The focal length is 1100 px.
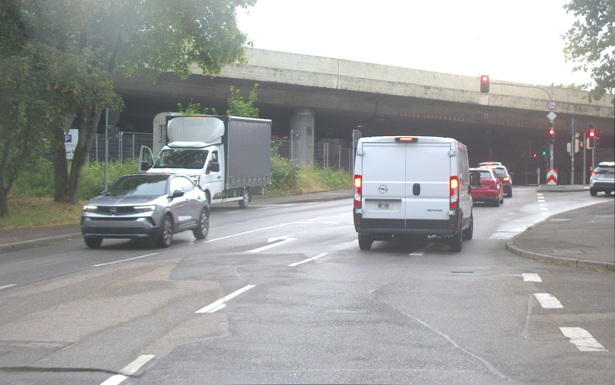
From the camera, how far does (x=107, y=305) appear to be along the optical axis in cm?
1282

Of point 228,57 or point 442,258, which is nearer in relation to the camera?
point 442,258

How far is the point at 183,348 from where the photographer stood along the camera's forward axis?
9930 millimetres

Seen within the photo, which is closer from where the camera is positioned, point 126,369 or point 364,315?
point 126,369

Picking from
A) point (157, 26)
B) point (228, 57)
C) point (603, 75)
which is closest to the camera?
point (603, 75)

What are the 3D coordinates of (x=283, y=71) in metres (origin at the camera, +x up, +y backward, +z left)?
(6.50, -61.27, 1.24)

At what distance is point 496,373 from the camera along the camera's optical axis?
28.7ft

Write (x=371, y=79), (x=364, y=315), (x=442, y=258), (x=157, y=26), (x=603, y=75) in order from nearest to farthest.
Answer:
(x=364, y=315), (x=442, y=258), (x=603, y=75), (x=157, y=26), (x=371, y=79)

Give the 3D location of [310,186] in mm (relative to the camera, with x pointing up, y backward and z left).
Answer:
(100, -50893, -235)

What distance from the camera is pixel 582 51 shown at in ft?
82.0

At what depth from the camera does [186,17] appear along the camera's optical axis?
3175cm

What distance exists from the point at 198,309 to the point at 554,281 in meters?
5.78

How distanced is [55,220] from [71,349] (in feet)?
63.4

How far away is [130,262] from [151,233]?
339 centimetres

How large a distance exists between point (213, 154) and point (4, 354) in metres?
27.6

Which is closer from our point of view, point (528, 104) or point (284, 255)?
point (284, 255)

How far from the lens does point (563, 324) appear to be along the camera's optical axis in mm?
11487

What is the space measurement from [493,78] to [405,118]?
11265 mm

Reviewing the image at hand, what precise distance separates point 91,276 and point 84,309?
3.98 meters

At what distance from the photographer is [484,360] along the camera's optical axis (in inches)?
367

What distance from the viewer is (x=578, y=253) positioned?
2037cm

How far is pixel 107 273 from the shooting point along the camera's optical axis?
55.3ft

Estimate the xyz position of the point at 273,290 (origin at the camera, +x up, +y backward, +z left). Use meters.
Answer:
(-1.35, -14.71, 0.43)
